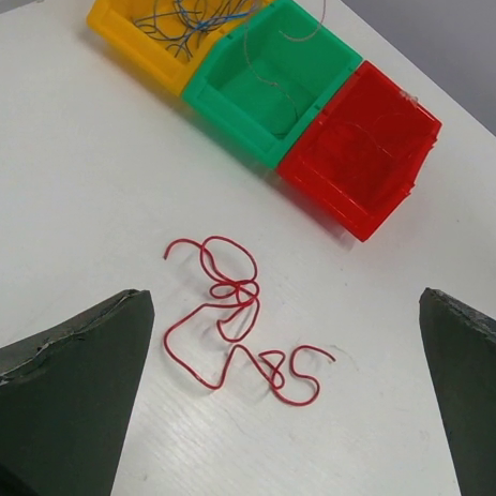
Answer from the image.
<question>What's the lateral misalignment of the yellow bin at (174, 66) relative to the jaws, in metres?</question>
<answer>0.115 left</answer>
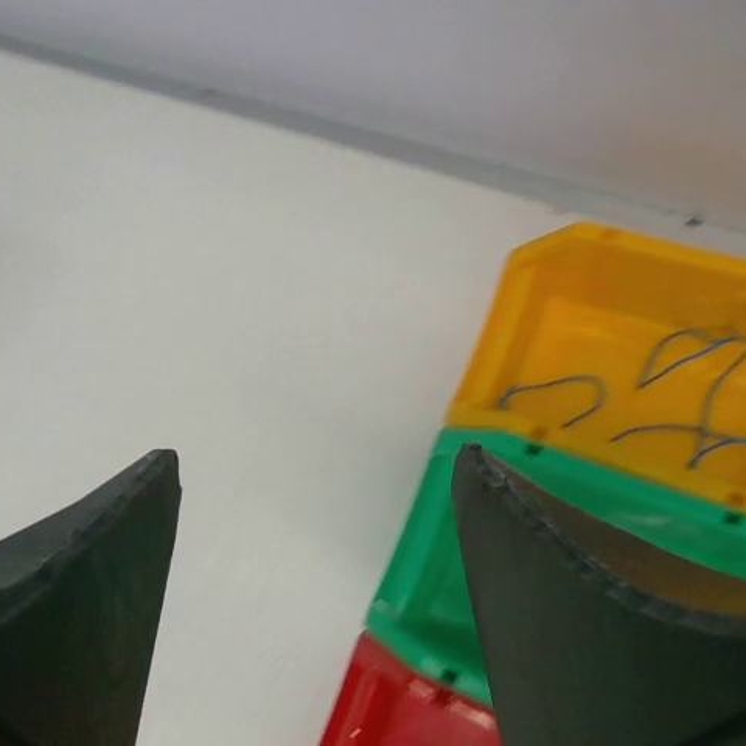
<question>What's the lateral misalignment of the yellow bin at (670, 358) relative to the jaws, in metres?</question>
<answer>0.207 right</answer>
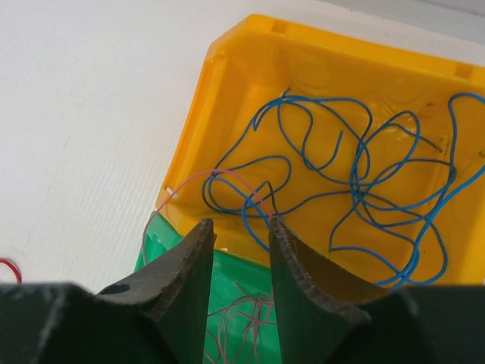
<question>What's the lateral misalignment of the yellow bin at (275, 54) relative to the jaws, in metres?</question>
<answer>0.019 right</answer>
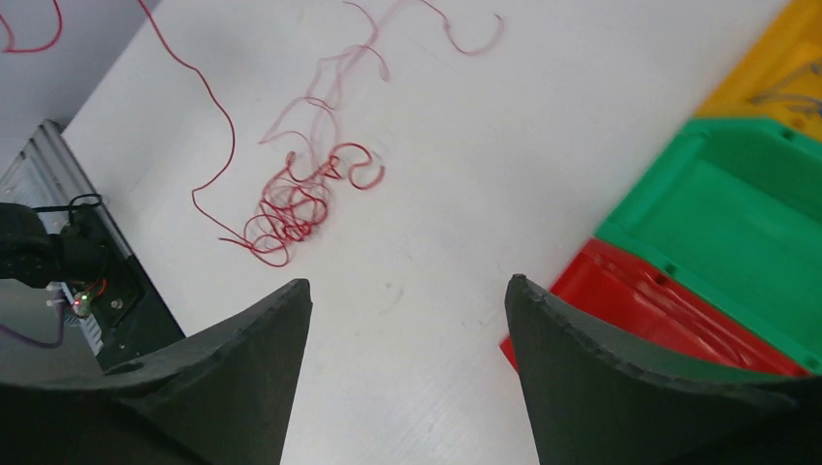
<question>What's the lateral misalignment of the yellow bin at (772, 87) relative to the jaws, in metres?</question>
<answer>0.271 right</answer>
